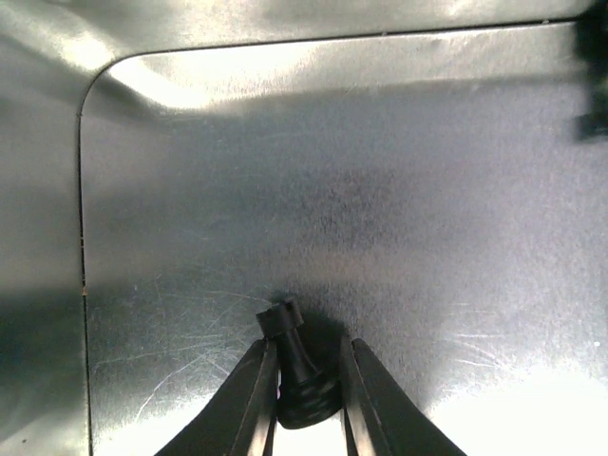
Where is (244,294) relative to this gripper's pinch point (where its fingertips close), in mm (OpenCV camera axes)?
(-17, -16, 6)

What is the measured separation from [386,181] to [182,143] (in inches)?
2.21

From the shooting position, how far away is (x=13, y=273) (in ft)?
0.373

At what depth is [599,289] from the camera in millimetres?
91

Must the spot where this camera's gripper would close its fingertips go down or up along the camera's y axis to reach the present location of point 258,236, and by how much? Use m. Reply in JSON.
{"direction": "up", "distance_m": 0.032}

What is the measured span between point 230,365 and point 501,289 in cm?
7.5

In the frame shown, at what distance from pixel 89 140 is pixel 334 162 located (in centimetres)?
7.0

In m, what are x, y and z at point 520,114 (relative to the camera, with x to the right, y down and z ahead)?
(0.055, -0.028, 0.092)

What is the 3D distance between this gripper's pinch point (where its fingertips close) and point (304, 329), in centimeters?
0.9

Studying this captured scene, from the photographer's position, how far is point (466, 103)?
0.306 ft

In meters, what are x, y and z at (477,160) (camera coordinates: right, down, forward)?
(0.045, -0.017, 0.094)

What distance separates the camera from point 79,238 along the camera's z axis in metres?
0.107

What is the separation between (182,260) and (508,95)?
0.314 ft

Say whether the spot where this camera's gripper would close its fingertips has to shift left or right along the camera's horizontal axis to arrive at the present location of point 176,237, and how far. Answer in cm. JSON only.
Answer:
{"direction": "left", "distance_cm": 3.7}

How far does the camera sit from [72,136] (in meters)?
0.109

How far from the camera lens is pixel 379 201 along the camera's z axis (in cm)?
9.7

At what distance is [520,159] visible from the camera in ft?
0.304

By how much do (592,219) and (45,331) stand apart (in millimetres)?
154

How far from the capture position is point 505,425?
9.5 centimetres

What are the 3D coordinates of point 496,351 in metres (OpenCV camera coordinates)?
(0.050, 0.032, 0.095)

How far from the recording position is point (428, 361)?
97 mm

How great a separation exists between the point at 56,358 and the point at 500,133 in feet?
0.461
